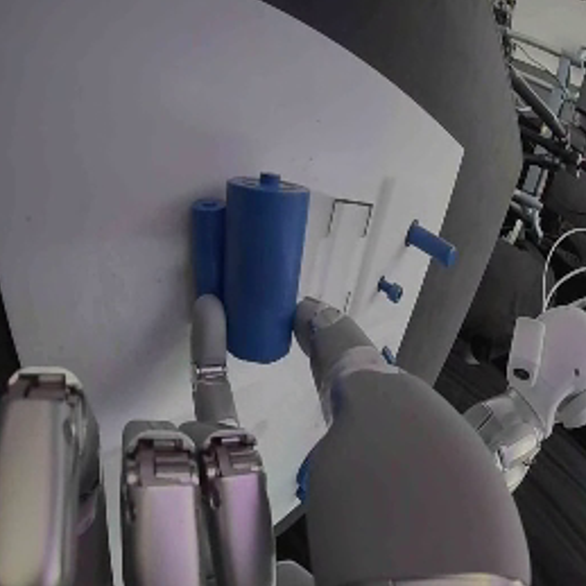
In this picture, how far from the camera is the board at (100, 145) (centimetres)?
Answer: 9.0 centimetres
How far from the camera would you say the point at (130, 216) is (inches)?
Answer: 4.2 inches
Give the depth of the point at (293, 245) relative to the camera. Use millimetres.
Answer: 123 millimetres
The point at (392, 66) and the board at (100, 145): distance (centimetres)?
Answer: 18.0 centimetres
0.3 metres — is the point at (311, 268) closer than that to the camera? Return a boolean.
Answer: true
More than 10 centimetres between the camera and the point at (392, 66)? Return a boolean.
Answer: true
